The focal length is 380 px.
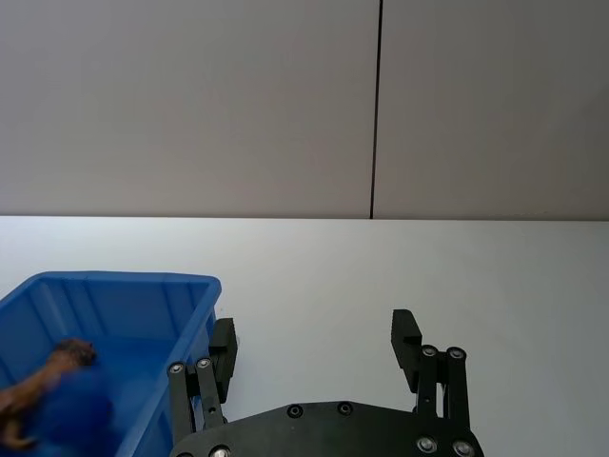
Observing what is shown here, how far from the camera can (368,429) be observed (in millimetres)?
112

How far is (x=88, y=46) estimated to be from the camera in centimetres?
48.8

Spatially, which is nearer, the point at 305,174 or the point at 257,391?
the point at 257,391

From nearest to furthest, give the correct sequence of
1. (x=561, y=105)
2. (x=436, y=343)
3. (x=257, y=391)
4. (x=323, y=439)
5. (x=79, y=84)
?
(x=323, y=439), (x=257, y=391), (x=436, y=343), (x=561, y=105), (x=79, y=84)

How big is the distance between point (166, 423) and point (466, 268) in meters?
0.36

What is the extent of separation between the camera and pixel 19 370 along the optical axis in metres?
0.31

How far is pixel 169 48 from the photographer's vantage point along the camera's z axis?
1.580ft

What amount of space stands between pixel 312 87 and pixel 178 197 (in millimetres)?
267

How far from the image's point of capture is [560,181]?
0.51 m

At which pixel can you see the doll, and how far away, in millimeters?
(44, 382), 286 millimeters

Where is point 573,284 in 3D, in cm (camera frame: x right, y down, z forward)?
(29.9, 6.1, 41.1)

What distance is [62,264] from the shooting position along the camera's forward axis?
48.7 cm

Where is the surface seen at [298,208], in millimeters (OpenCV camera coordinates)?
(-8, -32, 579)

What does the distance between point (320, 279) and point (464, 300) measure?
159 millimetres

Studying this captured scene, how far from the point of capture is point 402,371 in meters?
0.32

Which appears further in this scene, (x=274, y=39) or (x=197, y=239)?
(x=197, y=239)

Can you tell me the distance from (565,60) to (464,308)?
32.1 cm

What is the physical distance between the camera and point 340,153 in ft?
1.74
